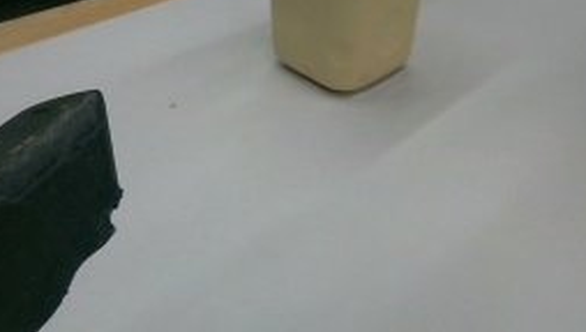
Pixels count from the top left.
Estimate the distance that separates the surface at (335, 153) and the surface at (47, 192).

About 237 mm.

Please report the distance between the lens and the surface at (287, 109).

About 329 mm.

Which sits closer to the camera, the surface at (47, 192) or the surface at (303, 197), in this frame?

The surface at (47, 192).

